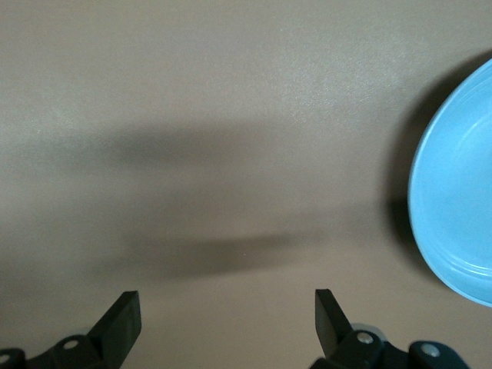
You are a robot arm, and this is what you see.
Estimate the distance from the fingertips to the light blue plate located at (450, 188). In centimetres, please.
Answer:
Roughly 18.2 centimeters.
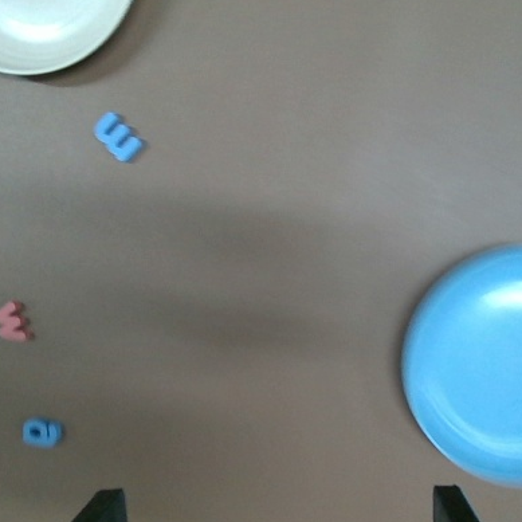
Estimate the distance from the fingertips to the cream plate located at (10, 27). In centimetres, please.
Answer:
Roughly 44.8 centimeters.
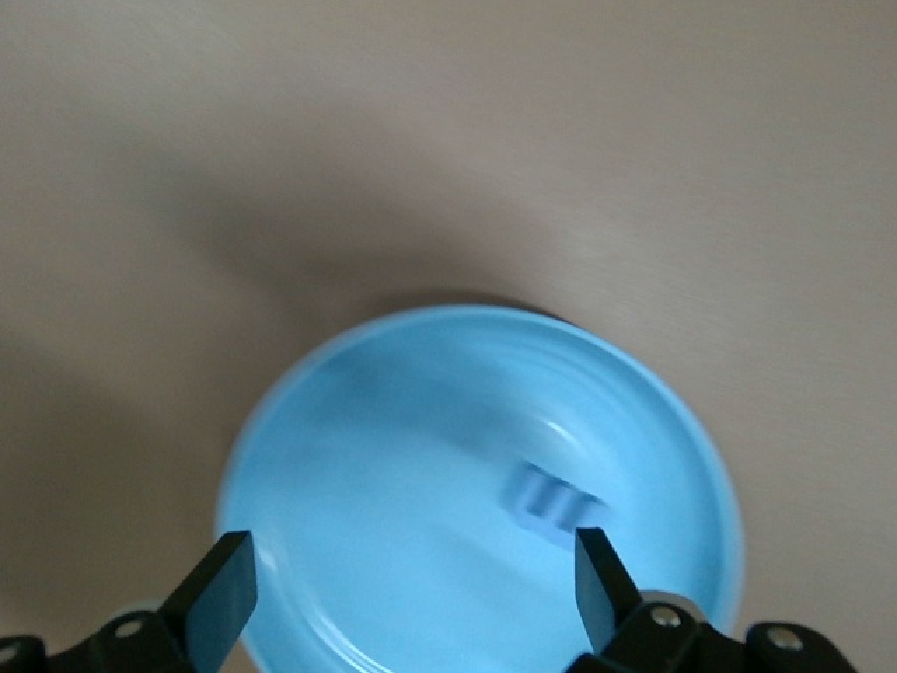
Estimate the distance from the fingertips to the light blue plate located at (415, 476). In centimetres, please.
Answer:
Roughly 6.1 centimeters.
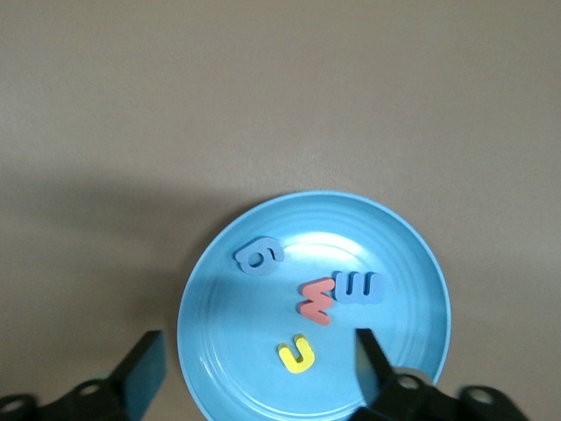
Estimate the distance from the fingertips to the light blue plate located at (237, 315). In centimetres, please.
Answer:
Roughly 9.1 centimeters.
